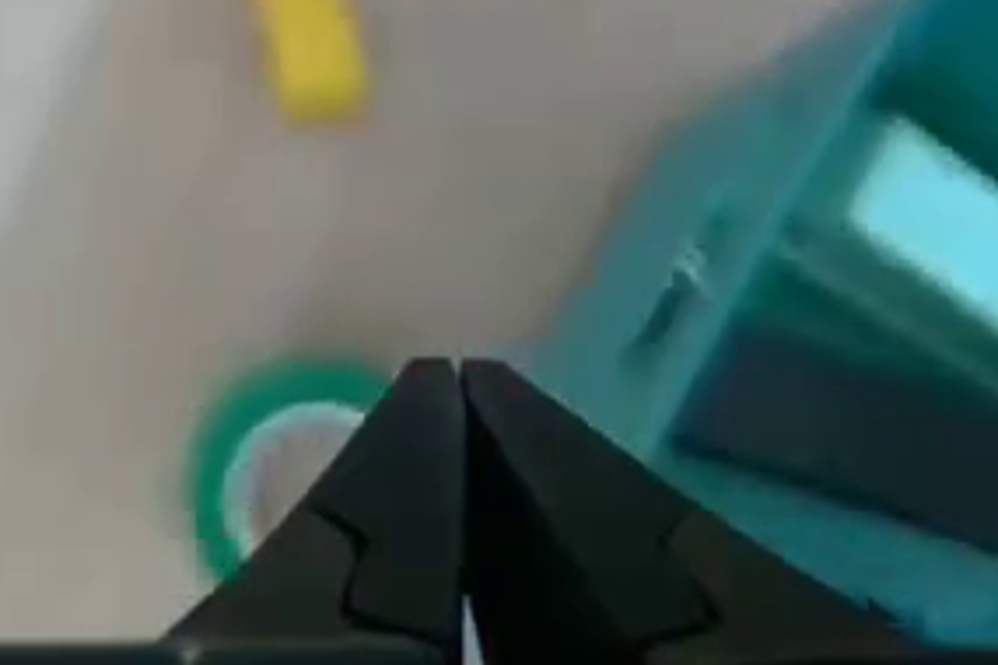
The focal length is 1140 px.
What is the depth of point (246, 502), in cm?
25.4
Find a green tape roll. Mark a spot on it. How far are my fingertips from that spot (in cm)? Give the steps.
Where the fingertips would meet: at (450, 399), depth ~ 11.0 cm
Green tape roll: at (302, 393), depth ~ 25.9 cm
Forward = object depth - fingertip depth = 25.9 - 11.0 = 14.9 cm
Right of the fingertips ~ -2.0 cm
Down from the fingertips ~ 2.5 cm
Distance = sqrt(forward**2 + right**2 + down**2) = sqrt(14.9**2 + (-2.0)**2 + 2.5**2) = 15.2 cm
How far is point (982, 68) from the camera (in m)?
0.251
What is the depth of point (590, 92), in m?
0.295
